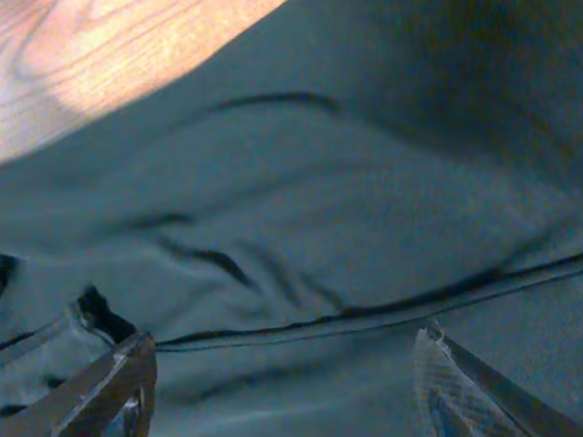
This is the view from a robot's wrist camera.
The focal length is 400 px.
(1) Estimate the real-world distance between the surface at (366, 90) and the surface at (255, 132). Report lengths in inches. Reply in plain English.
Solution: Measured in 3D, the distance from the surface at (366, 90) to the surface at (255, 132) is 3.1 in.
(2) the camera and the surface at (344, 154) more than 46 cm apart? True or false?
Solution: False.
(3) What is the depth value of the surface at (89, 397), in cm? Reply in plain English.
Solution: From the lens, the surface at (89, 397) is about 6.3 cm away.
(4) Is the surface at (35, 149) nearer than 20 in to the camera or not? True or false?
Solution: True.
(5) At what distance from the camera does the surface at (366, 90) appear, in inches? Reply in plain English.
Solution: In this image, the depth of the surface at (366, 90) is roughly 9.5 in.
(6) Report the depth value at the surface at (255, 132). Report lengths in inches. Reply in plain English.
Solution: Along the camera's viewing axis, the surface at (255, 132) is 10.8 in out.
